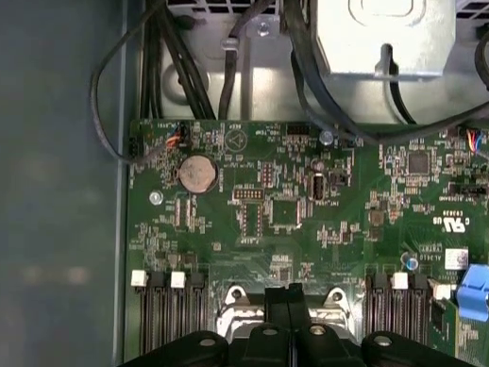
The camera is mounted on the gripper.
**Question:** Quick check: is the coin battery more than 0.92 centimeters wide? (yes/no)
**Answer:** yes

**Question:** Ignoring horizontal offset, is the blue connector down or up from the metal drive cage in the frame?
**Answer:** down

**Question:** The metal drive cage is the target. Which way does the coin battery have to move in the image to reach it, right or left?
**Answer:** right

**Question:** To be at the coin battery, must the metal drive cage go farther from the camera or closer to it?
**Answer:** farther

